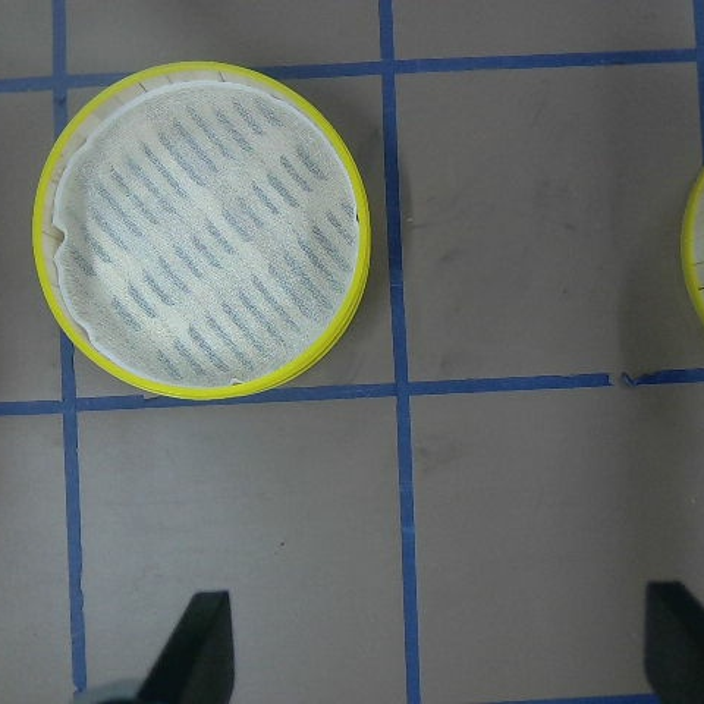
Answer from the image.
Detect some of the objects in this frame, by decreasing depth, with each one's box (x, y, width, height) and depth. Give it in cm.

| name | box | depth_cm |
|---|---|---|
| white striped cloth | [54, 81, 305, 306] | 48.1 |
| yellow-rimmed round container | [32, 62, 339, 338] | 44.6 |

